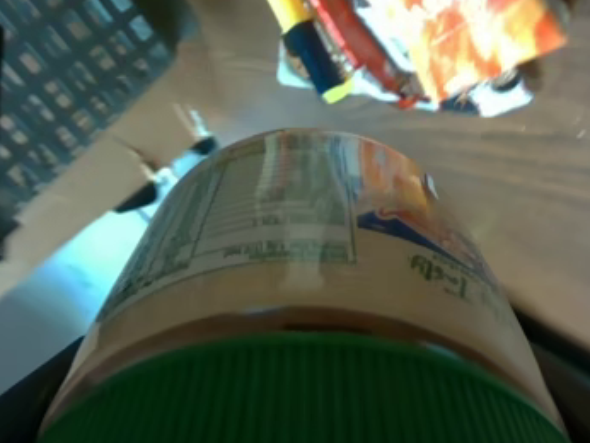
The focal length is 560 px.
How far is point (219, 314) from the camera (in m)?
0.06
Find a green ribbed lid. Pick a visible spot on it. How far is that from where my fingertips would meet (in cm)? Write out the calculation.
Where the fingertips would meet: pixel (311, 365), depth ~ 9.5 cm
Green ribbed lid: pixel (270, 401), depth ~ 5.2 cm
Forward = object depth - fingertip depth = 5.2 - 9.5 = -4.3 cm
Right of the fingertips ~ -0.4 cm
Down from the fingertips ~ -1.2 cm
Total distance = sqrt(forward**2 + right**2 + down**2) = sqrt((-4.3)**2 + (-0.4)**2 + (-1.2)**2) = 4.5 cm
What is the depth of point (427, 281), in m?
0.07
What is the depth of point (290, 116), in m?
0.52
